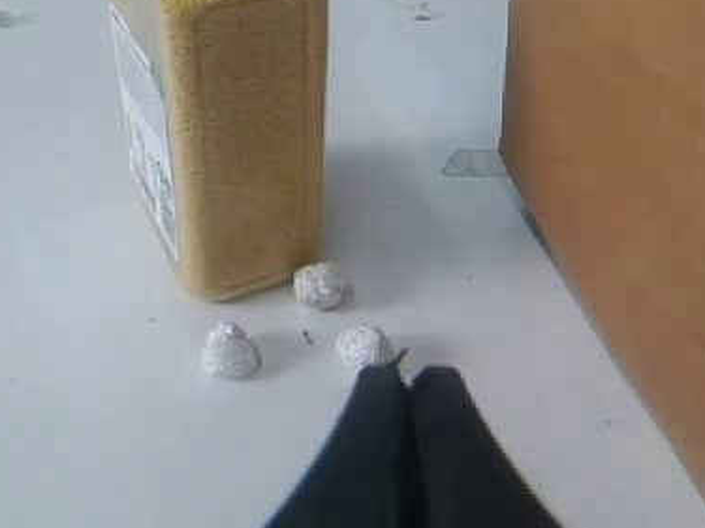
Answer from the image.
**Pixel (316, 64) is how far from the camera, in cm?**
About 29.1cm.

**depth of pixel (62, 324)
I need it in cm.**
Roughly 32.8cm from the viewpoint.

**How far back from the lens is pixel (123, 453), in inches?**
Its depth is about 11.4in.

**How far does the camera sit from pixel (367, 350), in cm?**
Estimated at 31.1cm.

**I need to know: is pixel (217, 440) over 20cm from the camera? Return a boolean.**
True

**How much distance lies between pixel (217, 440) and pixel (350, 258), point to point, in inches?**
About 3.8in.

